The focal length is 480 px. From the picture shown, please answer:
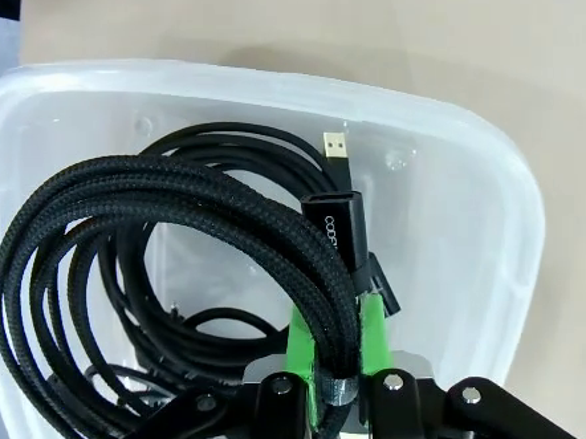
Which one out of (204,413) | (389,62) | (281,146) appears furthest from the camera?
(389,62)

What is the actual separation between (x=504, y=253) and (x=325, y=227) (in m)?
0.06

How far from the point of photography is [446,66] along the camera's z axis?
231 millimetres

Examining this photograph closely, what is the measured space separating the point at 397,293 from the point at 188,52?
7.12 inches

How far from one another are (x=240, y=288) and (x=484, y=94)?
173 millimetres

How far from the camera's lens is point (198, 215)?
0.393 ft

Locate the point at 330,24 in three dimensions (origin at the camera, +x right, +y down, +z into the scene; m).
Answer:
(0.018, -0.099, 0.230)

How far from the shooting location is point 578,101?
22.6cm

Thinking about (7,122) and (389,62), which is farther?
(389,62)

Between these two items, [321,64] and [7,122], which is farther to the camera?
[321,64]

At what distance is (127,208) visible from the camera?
4.81 inches

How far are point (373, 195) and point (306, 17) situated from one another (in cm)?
10.0

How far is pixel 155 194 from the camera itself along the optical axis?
0.12 metres

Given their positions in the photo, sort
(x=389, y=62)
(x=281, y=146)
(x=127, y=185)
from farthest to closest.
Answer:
(x=389, y=62)
(x=281, y=146)
(x=127, y=185)

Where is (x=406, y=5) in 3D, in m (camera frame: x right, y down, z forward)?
(0.056, -0.108, 0.222)

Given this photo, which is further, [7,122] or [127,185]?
[7,122]

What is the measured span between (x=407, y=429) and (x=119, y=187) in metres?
0.09

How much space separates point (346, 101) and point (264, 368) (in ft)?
0.24

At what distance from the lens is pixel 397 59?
0.763ft

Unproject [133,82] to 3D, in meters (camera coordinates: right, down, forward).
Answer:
(-0.048, -0.040, 0.134)

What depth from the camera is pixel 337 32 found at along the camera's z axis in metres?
0.23

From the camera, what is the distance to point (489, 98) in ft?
0.77

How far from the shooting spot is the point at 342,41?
23.3 centimetres
